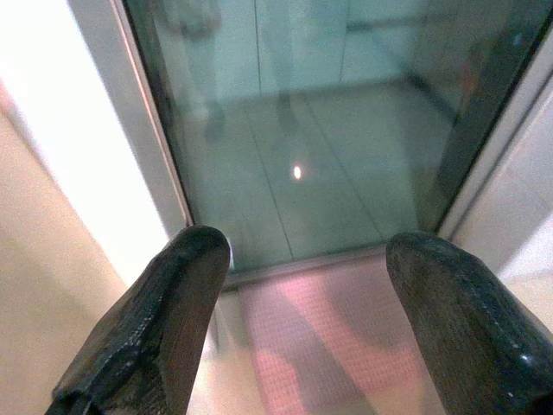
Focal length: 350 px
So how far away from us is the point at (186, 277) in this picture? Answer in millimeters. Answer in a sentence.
The image puts the point at (186, 277) at a depth of 73 mm.
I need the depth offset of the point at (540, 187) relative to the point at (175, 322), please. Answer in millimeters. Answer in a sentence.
From the viewpoint, the point at (540, 187) is farther than the point at (175, 322) by approximately 686 mm.
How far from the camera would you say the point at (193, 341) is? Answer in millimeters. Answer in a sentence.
The point at (193, 341) sits 77 mm from the camera.
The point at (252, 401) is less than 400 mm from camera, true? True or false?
False.
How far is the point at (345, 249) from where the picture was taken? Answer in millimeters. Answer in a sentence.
The distance from the camera to the point at (345, 249) is 955 mm.
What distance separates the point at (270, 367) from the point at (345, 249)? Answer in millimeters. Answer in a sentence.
The segment joining the point at (270, 367) and the point at (345, 249) has a length of 357 mm.
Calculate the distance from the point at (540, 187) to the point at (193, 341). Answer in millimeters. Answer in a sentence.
The real-world distance between the point at (540, 187) and the point at (193, 341) is approximately 894 mm.
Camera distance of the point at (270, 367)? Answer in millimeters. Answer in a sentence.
The camera sees the point at (270, 367) at a depth of 787 mm.
